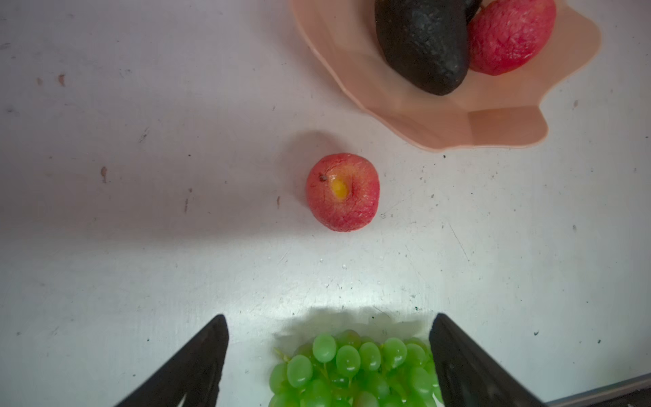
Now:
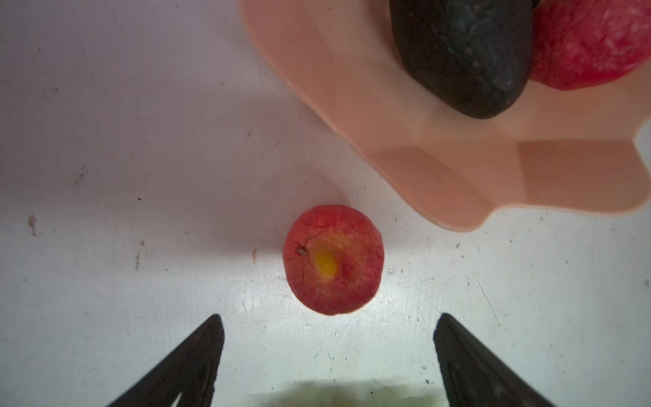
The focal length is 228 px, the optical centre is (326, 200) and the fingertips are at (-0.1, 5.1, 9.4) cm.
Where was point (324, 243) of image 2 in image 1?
[339, 172]
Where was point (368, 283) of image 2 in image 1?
[370, 200]
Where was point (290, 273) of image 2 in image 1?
[313, 196]
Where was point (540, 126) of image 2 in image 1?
[481, 101]
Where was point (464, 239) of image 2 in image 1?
[437, 191]
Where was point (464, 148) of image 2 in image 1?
[430, 115]
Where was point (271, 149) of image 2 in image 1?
[290, 119]
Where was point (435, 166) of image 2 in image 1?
[412, 123]
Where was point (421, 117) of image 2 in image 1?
[400, 94]
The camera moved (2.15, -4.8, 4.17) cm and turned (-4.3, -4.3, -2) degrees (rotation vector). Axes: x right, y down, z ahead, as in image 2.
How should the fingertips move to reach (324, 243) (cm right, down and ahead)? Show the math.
Same point in image 1: (339, 172)
Lens distortion: small
Corrected for the turn = (339, 172) rotated by (4.3, 4.3, 2) degrees = (358, 155)
Shift in y = 155 - 243 = -88 px
Pixels from centre = 155 - 200 = -45 px
Depth = (focal length · move down - pixels from centre · move ahead) / shift = (228 · (-4.8) - (-45) · 4.17) / (-88) = (-1094.4 - (-187.65)) / (-88) = -906.75 / (-88) = 10.3 cm
Right of the camera = (x - centre x) · depth / focal length = (324 - 326) · 10.3 / 228 = -0.1 cm
Down from the camera = (y - centre y) · depth / focal length = (243 - 200) · 10.3 / 228 = 1.9 cm
From the fingertips = (right, down, depth) - fingertips = (-0.1, 1.9, 10.3) - (-0.1, 5.1, 9.4) = (0.0, -3.2, 0.9) cm
Between the fingers? no
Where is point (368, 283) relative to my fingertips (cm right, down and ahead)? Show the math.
Same point in image 1: (370, 200)
Lens distortion: small
Corrected for the turn = (370, 200) rotated by (4.3, 4.3, 2) degrees = (388, 185)
Shift in y = 185 - 283 = -98 px
Pixels from centre = 185 - 200 = -15 px
Depth = (focal length · move down - pixels from centre · move ahead) / shift = (228 · (-4.8) - (-15) · 4.17) / (-98) = (-1094.4 - (-62.55)) / (-98) = -1031.85 / (-98) = 10.5 cm
Right of the camera ≈ 1.9 cm
Down from the camera ≈ 3.6 cm
From the fingertips = (right, down, depth) - fingertips = (1.9, 3.6, 10.5) - (-0.1, 5.1, 9.4) = (2.0, -1.5, 1.1) cm
Between the fingers? no
